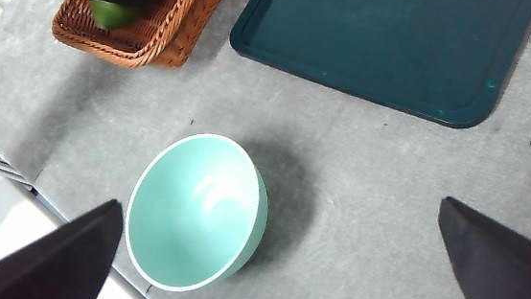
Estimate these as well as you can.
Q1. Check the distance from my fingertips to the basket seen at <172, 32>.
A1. Approximately 33.7 cm.

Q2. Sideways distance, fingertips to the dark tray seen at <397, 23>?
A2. Right: 10.4 cm.

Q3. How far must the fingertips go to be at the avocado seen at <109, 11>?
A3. Approximately 43.3 cm.

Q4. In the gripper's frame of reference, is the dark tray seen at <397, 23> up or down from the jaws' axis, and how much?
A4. Up: 0.3 cm.

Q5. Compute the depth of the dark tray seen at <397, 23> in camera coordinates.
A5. Approximately 38.7 cm.

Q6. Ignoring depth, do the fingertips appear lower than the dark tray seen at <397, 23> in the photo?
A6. Yes.

